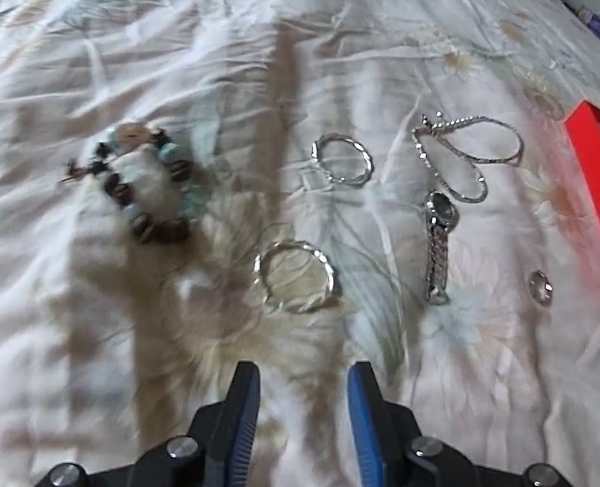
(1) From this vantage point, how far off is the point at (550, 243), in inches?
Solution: 9.3 in
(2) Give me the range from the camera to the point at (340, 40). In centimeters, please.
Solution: 29.8 cm
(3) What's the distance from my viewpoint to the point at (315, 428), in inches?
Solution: 6.0 in
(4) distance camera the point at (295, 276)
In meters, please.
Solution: 0.192 m
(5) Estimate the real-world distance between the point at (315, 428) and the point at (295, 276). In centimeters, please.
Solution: 7.4 cm
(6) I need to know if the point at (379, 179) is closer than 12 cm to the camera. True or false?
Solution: False
